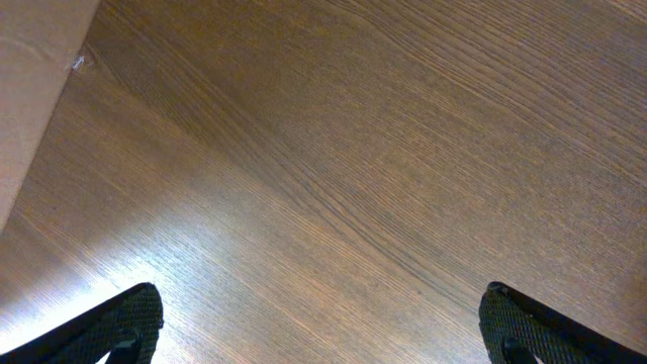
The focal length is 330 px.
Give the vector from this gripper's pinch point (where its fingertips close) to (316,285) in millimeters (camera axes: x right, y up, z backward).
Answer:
(-7, -67, -228)

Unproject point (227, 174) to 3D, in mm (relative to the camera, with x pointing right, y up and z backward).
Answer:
(-98, 9, -332)

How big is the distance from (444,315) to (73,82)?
457 millimetres

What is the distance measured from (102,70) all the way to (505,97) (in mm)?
403

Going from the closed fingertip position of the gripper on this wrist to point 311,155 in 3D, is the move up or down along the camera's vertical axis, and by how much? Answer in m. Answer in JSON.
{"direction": "up", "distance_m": 0.060}

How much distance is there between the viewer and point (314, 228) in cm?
31.9

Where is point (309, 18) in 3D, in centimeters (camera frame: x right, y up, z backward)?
(-1.4, 15.2, -30.2)

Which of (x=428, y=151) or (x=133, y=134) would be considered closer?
(x=428, y=151)

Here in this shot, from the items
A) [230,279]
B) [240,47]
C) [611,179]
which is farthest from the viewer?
[230,279]

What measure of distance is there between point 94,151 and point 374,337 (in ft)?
1.177

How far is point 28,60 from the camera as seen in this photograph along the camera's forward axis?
0.354 meters

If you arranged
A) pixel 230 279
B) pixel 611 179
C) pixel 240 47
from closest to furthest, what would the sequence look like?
pixel 611 179, pixel 240 47, pixel 230 279

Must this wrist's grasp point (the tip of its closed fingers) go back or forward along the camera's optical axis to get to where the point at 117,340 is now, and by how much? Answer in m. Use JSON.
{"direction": "back", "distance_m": 0.019}

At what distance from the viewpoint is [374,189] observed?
304mm

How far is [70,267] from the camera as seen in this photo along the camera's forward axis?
38.4cm

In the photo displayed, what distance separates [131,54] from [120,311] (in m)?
0.349

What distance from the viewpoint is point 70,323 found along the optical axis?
0.069 meters

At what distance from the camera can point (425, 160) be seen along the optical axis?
0.293 metres

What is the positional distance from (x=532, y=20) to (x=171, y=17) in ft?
1.094

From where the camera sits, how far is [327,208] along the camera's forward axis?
314 mm

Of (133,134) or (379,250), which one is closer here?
(379,250)

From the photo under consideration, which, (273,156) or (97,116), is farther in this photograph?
(97,116)

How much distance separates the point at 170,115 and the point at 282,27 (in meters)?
0.146

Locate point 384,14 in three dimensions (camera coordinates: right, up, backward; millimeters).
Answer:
(53, 149, -289)

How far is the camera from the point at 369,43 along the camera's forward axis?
11.55 inches

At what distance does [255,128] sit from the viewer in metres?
0.321

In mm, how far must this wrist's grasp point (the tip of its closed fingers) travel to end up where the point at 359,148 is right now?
221
